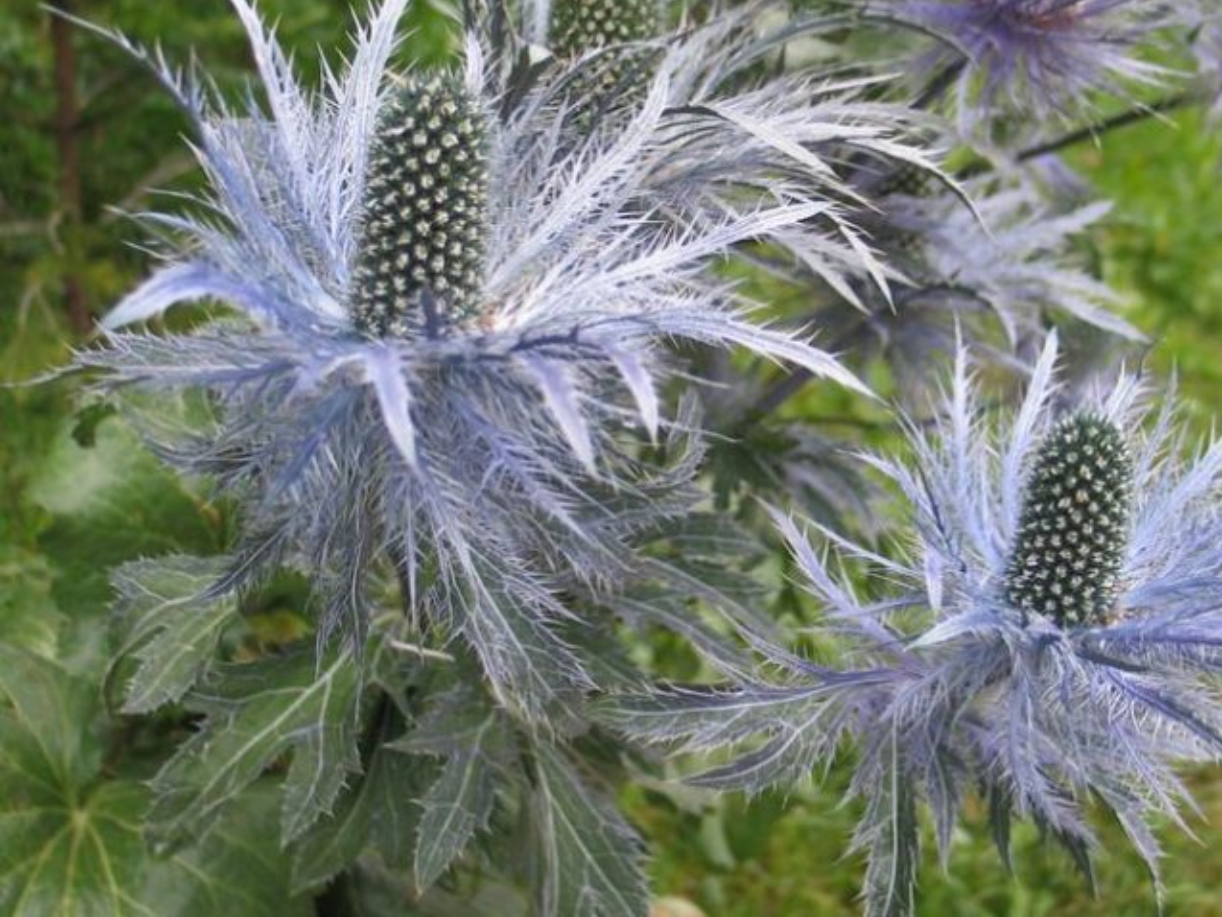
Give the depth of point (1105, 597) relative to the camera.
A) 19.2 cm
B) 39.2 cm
B)

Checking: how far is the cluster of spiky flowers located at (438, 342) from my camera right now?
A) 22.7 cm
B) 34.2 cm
B)

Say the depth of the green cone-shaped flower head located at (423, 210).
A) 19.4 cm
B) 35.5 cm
B)

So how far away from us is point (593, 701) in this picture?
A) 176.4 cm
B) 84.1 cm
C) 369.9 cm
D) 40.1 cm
D)

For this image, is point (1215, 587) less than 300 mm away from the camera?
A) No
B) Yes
A)

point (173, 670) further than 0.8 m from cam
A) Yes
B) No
B)

